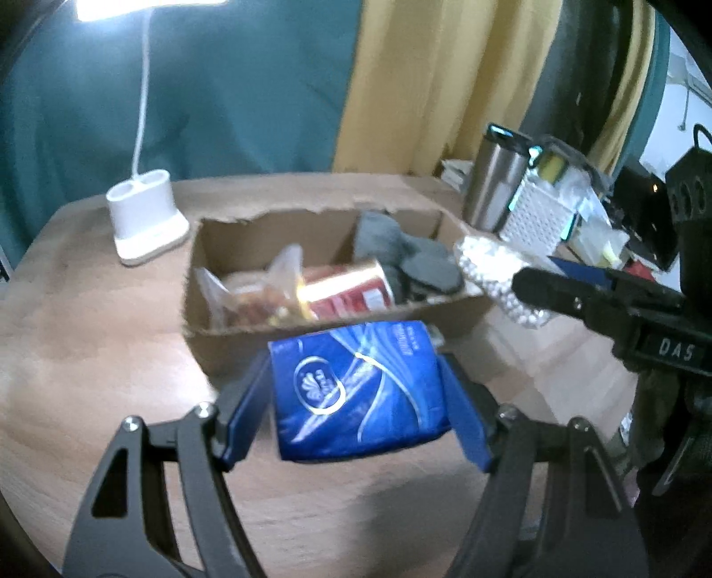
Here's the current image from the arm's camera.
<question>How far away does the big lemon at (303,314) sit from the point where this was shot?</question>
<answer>Not in frame.</answer>
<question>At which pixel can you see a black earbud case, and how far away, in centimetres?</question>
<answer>Not visible.</answer>
<question>Estimate the camera's range to the red can at (347,289).</question>
<answer>Approx. 18.3 cm.</answer>
<question>Depth comparison between the spot at pixel (574,405) and the white desk lamp at (143,218): which is farther?</question>
<answer>The white desk lamp at (143,218).</answer>
<question>How do the spot at pixel (228,353) and the spot at pixel (299,391) compare, which is closer to the camera?</question>
<answer>The spot at pixel (299,391).</answer>
<question>In this image, is the open cardboard box at (232,343) over 31 cm away from the camera? (Y/N)</question>
<answer>N.</answer>
